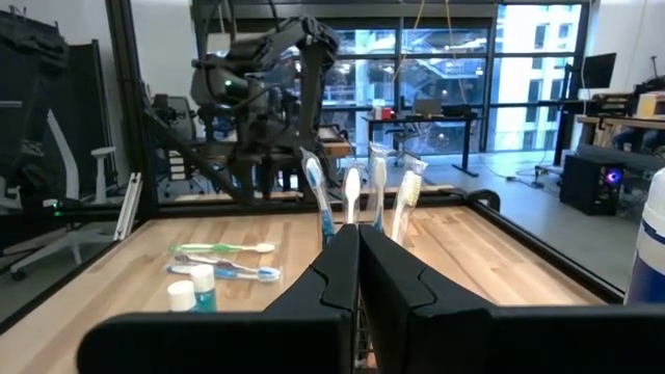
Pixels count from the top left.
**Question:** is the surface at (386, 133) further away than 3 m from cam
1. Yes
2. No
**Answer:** 1. Yes

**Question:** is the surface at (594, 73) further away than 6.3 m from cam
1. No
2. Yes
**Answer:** 1. No

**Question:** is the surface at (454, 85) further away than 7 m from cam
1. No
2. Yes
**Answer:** 1. No

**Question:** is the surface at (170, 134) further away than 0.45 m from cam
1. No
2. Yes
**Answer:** 2. Yes

